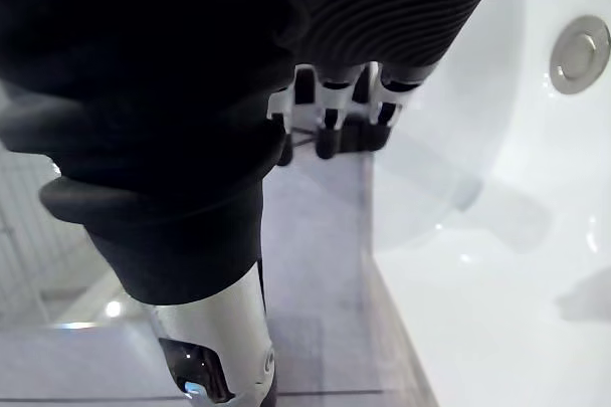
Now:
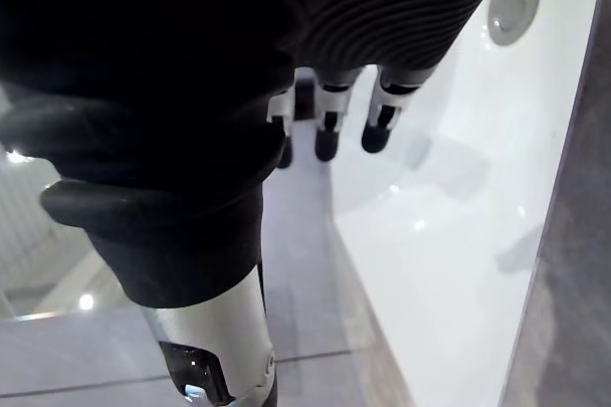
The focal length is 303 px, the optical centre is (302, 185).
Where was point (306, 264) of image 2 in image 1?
[336, 296]
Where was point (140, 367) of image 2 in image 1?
[161, 384]
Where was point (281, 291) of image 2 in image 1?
[309, 322]
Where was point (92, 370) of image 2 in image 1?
[115, 382]
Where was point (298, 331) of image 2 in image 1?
[322, 365]
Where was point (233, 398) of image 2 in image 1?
on the gripper
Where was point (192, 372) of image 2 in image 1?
on the gripper
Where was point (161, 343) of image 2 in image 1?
on the gripper
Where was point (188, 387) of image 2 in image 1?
on the gripper
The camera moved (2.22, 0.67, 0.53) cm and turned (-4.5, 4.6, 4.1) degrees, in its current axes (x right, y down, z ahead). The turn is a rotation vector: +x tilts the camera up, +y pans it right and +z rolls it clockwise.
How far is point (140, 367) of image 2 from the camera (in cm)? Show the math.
Match in image 1: (161, 384)
Lens distortion: small
Corrected for the turn = (161, 384) rotated by (4.5, -4.6, -4.1) degrees = (152, 368)
Parallax in x = 152 − 140 = 12 px
Pixels from centre = 152 − 302 = -150 px
Depth = (focal length × move right − pixels from centre × move ahead) ÷ parallax = (303 × 2.22 − (-150) × 0.53) ÷ 12 = (672.66 − (-79.5)) ÷ 12 = 752.16 ÷ 12 = 62.7 cm
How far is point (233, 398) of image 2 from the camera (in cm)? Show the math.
Match in image 1: it moves with the camera, so can't triangulate
Depth by eye ≈ 7.5 cm
